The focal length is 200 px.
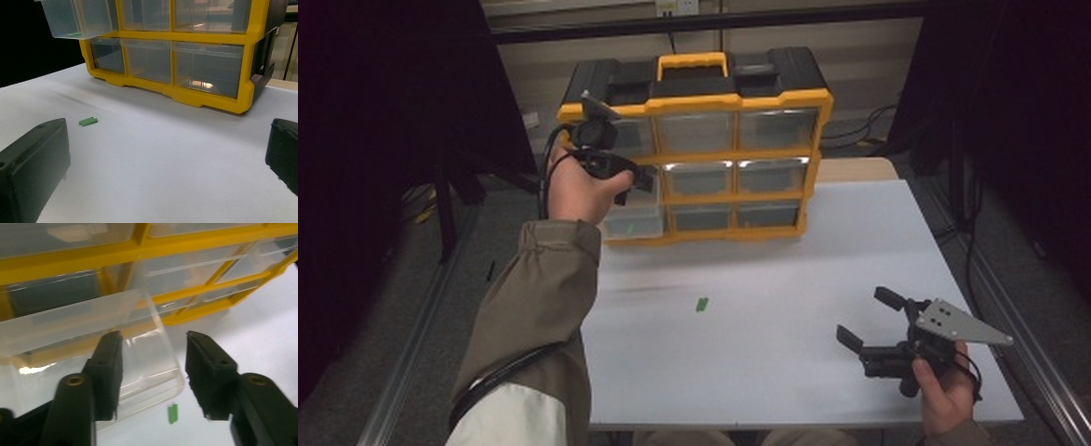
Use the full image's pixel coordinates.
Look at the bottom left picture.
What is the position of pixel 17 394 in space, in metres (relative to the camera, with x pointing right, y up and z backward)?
(-0.110, -0.051, -0.161)

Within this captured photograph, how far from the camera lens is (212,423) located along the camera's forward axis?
0.339 meters

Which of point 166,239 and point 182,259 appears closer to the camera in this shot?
point 166,239

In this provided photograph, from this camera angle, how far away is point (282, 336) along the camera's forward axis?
441mm

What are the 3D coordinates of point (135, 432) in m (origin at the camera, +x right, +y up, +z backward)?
(-0.020, -0.146, -0.299)

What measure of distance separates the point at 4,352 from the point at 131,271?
11.9 centimetres

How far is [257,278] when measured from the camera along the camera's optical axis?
1.009 feet

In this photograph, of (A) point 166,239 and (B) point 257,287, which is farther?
(B) point 257,287

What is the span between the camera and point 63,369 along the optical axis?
29.5 centimetres

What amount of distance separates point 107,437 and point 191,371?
0.242m

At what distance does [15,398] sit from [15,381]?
19mm

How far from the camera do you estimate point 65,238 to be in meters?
0.110

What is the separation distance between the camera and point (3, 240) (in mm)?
96

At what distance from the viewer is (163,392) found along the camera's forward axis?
0.430 feet

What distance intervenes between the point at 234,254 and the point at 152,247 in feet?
0.320

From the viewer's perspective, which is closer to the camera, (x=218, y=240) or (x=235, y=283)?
(x=218, y=240)

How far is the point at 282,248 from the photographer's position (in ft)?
0.698

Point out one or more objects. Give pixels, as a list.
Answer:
- drawer [63, 345]
